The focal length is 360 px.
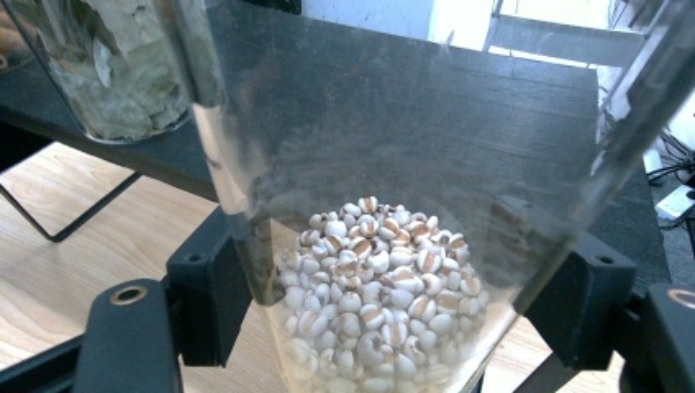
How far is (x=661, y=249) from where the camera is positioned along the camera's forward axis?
141 mm

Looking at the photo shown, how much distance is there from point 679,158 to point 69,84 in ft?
6.505

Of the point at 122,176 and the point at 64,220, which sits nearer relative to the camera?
the point at 64,220

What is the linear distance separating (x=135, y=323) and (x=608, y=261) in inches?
3.34

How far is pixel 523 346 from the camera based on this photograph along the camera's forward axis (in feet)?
1.077

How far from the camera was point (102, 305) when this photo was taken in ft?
0.195

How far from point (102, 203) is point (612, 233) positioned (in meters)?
0.508

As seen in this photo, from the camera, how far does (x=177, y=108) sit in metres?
0.191

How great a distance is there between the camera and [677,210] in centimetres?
123.4

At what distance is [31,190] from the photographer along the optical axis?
1.500 ft

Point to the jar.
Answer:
[386, 246]

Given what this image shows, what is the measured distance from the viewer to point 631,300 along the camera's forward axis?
6.9 centimetres

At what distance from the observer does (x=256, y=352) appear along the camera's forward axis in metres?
0.321

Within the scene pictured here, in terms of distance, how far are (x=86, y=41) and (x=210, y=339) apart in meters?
0.162

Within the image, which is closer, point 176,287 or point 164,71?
point 176,287

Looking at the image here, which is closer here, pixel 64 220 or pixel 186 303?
pixel 186 303

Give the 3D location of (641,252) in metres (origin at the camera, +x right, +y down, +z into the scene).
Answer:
(0.116, 0.023, 0.139)

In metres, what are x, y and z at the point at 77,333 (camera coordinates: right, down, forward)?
(-0.252, 0.129, 0.331)
